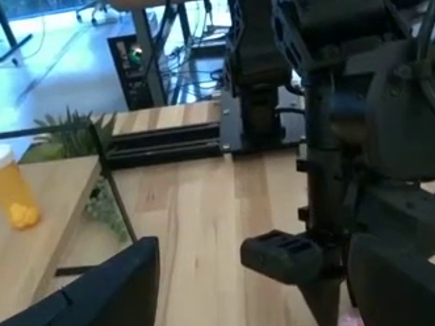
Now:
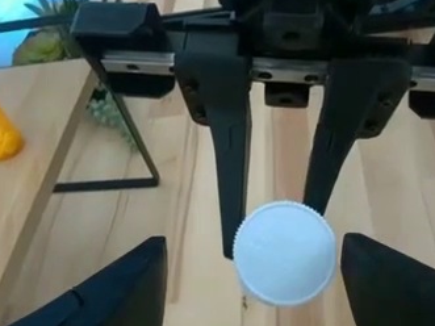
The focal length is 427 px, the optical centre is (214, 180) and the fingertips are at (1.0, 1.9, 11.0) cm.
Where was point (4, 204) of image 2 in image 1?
[25, 263]
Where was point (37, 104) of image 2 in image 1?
[52, 189]
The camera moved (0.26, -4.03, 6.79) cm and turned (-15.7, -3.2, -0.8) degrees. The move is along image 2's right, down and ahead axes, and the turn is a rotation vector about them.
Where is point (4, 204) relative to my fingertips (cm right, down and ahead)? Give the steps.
Same point in image 1: (25, 263)
Lens distortion: small
With the camera's turn undone = (25, 263) rotated by (15.7, 3.2, 0.8) degrees = (55, 142)
Parallax in y = 142 − 204 = -62 px
Pixels from centre = 142 − 180 = -38 px
Depth = (focal length × move down − pixels from centre × move ahead) / parallax = (427 × (-4.03) − (-38) × 6.79) / (-62) = (-1720.81 − (-258.02)) / (-62) = -1462.79 / (-62) = 23.6 cm
Right of the camera = (x − centre x) × depth / focal length = (4 − 214) × 23.6 / 427 = -11.6 cm
Down from the camera = (y − centre y) × depth / focal length = (204 − 180) × 23.6 / 427 = 1.3 cm
Offset = (right, down, depth) − fingertips = (-11.6, 1.3, 23.6) − (1.0, 1.9, 11.0) = (-12.6, -0.6, 12.6) cm
Between the fingers? no
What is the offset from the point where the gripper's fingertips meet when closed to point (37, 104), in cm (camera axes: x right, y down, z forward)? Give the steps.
Same point in image 1: (52, 189)
Lens distortion: small
With the camera's turn undone = (52, 189) rotated by (15.7, 3.2, 0.8) degrees = (75, 68)
Parallax in x = 75 − 37 = 38 px
Pixels from centre = 75 − 214 = -139 px
Depth = (focal length × move right − pixels from centre × move ahead) / parallax = (427 × 0.26 − (-139) × 6.79) / 38 = (111.02 − (-943.81)) / 38 = 1054.83 / 38 = 27.8 cm
Right of the camera = (x − centre x) × depth / focal length = (37 − 214) × 27.8 / 427 = -11.5 cm
Down from the camera = (y − centre y) × depth / focal length = (104 − 180) × 27.8 / 427 = -4.9 cm
Offset = (right, down, depth) − fingertips = (-11.5, -4.9, 27.8) − (1.0, 1.9, 11.0) = (-12.5, -6.8, 16.8) cm
Between the fingers? no
